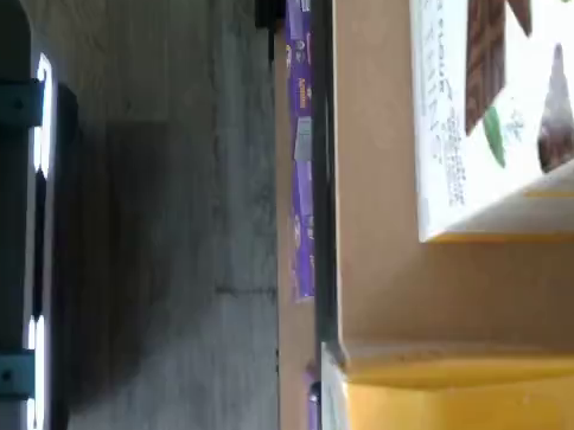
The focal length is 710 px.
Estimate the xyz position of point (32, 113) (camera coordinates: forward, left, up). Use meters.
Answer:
(0.636, 0.224, 0.089)

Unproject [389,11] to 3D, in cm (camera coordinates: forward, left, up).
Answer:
(27.1, -3.8, 7.6)

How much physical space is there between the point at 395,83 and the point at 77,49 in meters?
0.851

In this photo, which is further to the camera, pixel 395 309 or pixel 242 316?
pixel 242 316

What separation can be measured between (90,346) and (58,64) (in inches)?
15.63

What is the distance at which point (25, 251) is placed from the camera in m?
0.647

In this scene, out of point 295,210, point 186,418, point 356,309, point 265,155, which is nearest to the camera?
point 356,309

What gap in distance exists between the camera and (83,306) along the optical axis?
37.93 inches

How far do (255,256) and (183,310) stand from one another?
0.124 meters

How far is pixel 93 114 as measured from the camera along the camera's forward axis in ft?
3.315

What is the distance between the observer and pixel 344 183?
0.853 ft

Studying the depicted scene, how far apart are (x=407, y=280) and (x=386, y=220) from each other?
2.3 centimetres

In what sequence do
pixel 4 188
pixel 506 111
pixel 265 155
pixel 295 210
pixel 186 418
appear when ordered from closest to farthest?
pixel 506 111 < pixel 4 188 < pixel 295 210 < pixel 186 418 < pixel 265 155

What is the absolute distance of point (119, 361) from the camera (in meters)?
0.952

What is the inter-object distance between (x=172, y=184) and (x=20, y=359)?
17.20 inches

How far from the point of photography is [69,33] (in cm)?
102.9

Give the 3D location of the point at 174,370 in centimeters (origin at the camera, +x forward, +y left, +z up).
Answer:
(95.4, 15.1, -20.9)

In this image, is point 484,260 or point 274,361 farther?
point 274,361

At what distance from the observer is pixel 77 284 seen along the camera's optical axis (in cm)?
96.8

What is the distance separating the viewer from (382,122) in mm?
264

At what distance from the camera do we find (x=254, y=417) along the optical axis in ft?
3.111

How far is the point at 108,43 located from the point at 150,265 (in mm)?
324

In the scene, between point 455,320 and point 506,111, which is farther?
point 455,320
